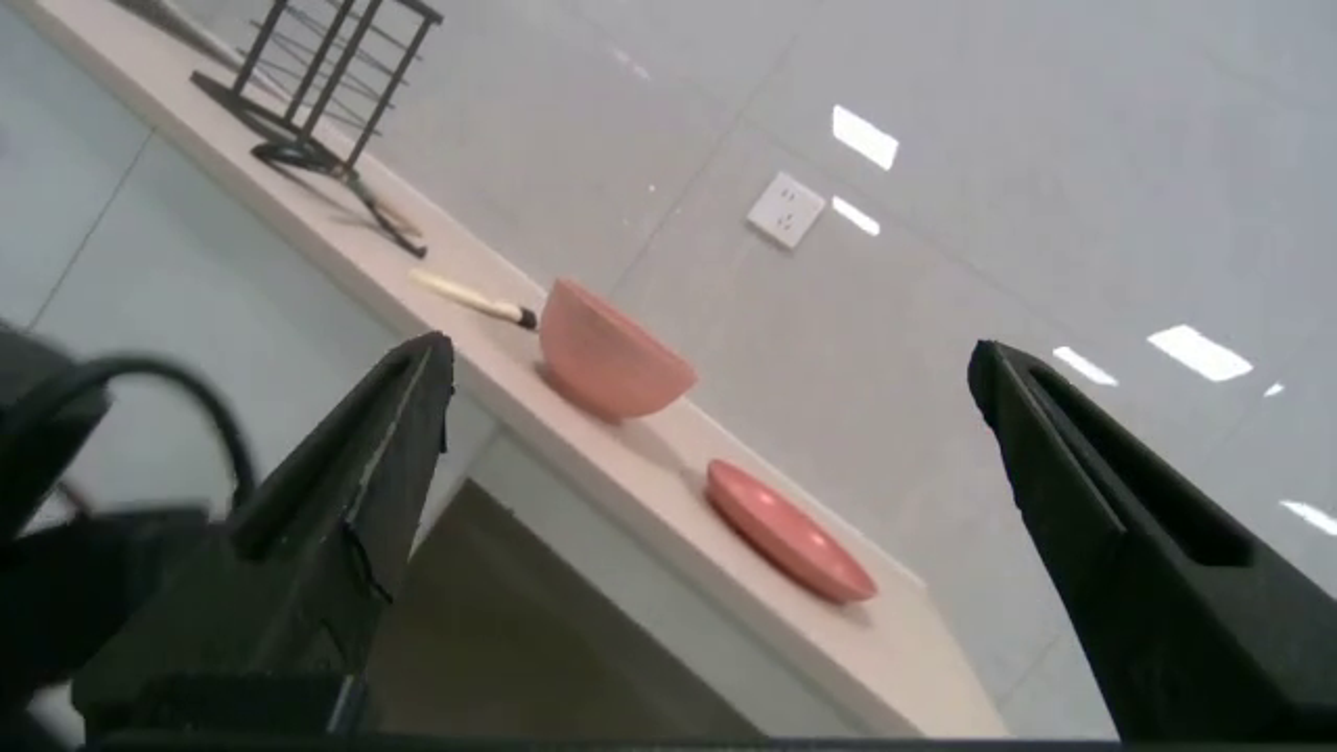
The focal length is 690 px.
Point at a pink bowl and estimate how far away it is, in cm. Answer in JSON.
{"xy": [615, 372], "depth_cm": 52.1}
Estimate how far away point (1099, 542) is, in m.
0.085
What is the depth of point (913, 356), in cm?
94.5
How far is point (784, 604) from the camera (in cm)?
43.7
